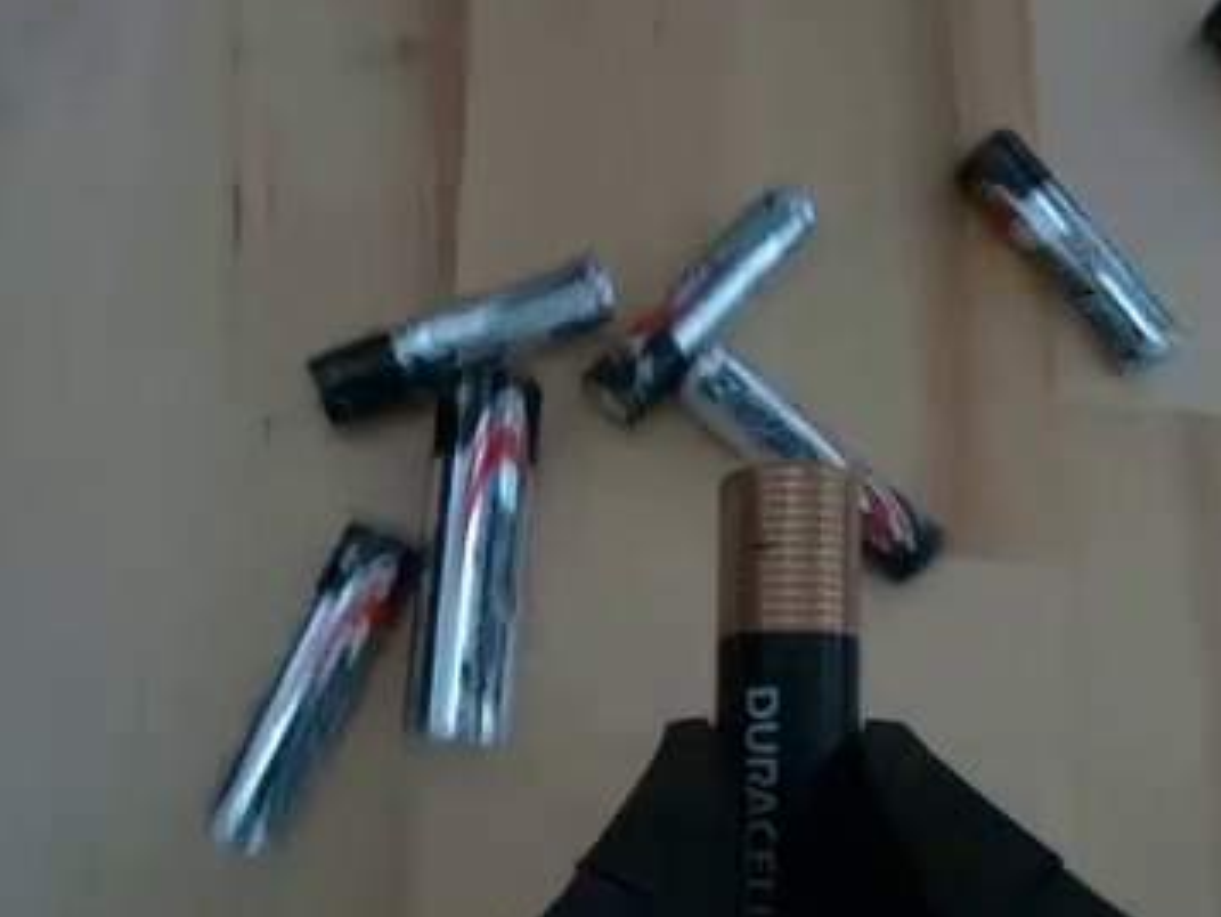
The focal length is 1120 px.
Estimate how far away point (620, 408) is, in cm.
15.8
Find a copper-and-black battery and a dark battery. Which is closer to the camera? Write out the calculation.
Copper-and-black battery: at (784, 696), depth ≈ 10.0 cm
Dark battery: at (1007, 183), depth ≈ 17.4 cm
Depths: 10.0 < 17.4
Closer to the camera: copper-and-black battery
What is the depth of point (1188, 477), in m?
0.174
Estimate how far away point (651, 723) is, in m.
0.154
